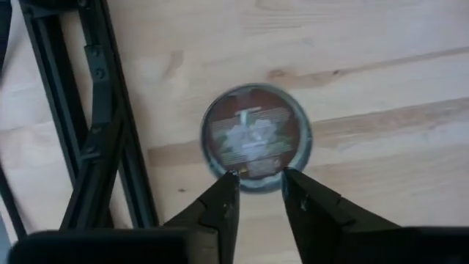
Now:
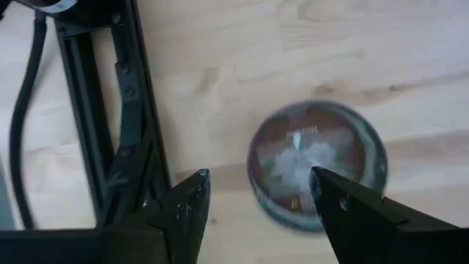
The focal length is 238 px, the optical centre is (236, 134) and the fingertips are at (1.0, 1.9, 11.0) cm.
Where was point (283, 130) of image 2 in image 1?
[232, 108]
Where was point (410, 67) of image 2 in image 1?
[351, 54]
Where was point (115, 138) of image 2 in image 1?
[88, 118]
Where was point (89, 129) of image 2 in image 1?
[62, 109]
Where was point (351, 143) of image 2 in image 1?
[288, 120]
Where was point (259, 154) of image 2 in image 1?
[212, 129]
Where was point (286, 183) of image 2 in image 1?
[236, 153]
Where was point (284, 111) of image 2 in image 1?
[232, 91]
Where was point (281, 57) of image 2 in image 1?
[239, 43]
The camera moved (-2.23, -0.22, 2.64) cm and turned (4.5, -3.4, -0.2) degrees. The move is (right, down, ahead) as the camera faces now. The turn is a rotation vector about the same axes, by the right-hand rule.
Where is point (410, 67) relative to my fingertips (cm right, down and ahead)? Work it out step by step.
Match in image 1: (351, 54)
Lens distortion: small
Without the rotation = (351, 54) rotated by (-4.5, 3.4, 0.2) degrees = (366, 73)
Shift in x = 366 - 410 = -44 px
Pixels from centre = 366 - 236 = 130 px
Depth = (focal length * move right - pixels from centre * move ahead) / shift = (238 * (-2.23) - 130 * 2.64) / (-44) = (-530.74 - 343.2) / (-44) = -873.94 / (-44) = 19.9 cm
Right of the camera ≈ 14.8 cm
Down from the camera ≈ -5.6 cm
Offset = (right, down, depth) - fingertips = (14.8, -5.6, 19.9) - (1.0, 1.9, 11.0) = (13.8, -7.5, 8.9) cm
Is that point where the fingertips would close? no
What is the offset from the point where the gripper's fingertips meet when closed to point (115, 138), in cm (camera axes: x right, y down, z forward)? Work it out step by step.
Match in image 1: (88, 118)
Lens distortion: small
Without the rotation = (88, 118) rotated by (-4.5, 3.4, 0.2) degrees = (107, 136)
Shift in x = 107 - 115 = -8 px, too small to triangulate
Depth by eye ≈ 23.1 cm
Right of the camera = (x - centre x) * depth / focal length = (115 - 236) * 23.1 / 238 = -11.7 cm
Down from the camera = (y - centre y) * depth / focal length = (138 - 134) * 23.1 / 238 = 0.4 cm
Offset = (right, down, depth) - fingertips = (-11.7, 0.4, 23.1) - (1.0, 1.9, 11.0) = (-12.7, -1.5, 12.1) cm
Is that point where the fingertips would close? no
